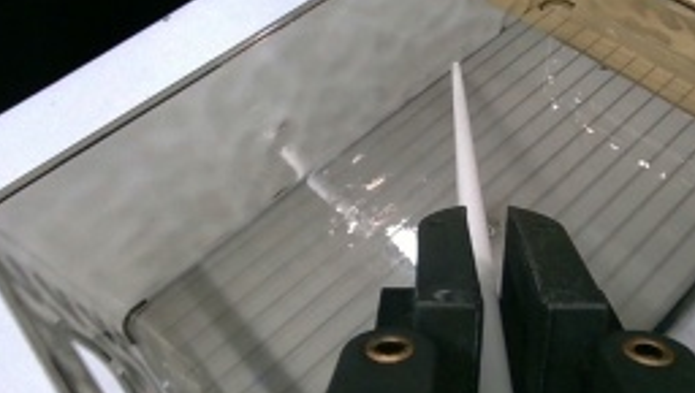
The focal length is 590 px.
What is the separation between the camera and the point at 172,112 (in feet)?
0.651

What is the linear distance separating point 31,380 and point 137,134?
0.108 metres

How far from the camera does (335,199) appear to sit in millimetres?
246

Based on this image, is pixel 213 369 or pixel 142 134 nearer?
pixel 142 134

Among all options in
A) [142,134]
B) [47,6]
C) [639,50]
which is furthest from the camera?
[47,6]

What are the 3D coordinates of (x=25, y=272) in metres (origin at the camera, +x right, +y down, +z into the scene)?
(-0.090, 0.022, 0.179)

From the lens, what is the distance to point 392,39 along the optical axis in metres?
0.241

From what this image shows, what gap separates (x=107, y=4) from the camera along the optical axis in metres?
0.395

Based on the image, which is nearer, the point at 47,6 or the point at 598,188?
the point at 598,188

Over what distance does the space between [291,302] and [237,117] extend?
0.230 feet

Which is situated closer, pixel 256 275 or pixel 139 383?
pixel 139 383

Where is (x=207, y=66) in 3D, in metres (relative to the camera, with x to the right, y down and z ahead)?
(-0.044, -0.042, 0.199)

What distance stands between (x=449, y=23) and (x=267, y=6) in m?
0.114

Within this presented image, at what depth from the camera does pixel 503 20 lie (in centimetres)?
28.3

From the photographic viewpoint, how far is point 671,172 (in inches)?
8.75

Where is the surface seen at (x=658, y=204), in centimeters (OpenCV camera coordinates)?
(12.1, 0.3, 21.6)

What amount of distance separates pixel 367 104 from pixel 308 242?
65mm

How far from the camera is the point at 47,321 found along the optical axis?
0.163 m

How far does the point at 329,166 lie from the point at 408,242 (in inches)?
2.05

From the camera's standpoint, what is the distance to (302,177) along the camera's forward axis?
0.254 meters

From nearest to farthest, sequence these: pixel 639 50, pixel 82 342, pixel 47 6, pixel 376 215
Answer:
pixel 82 342 → pixel 376 215 → pixel 639 50 → pixel 47 6

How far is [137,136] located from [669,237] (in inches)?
7.44

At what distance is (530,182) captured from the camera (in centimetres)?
23.2
